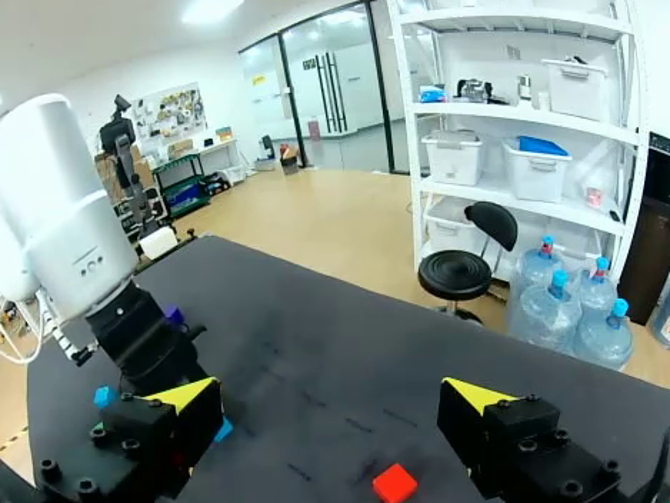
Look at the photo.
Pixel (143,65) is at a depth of 291.0 cm.
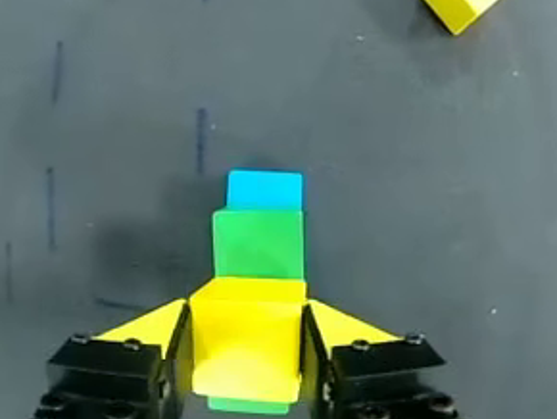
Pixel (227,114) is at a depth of 18.9 cm.
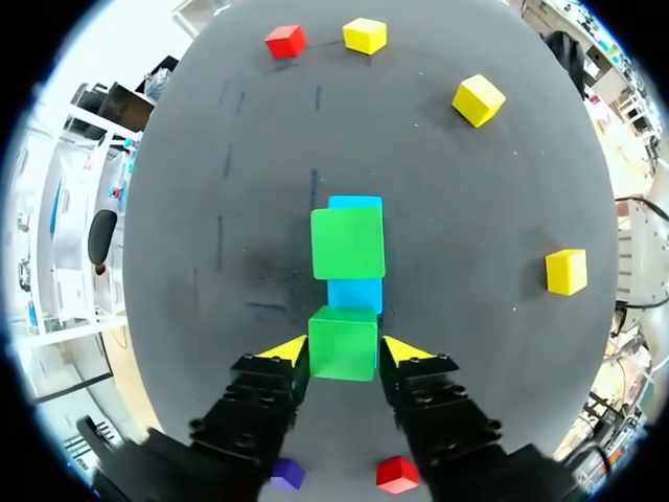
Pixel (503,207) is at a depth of 13.4 cm.
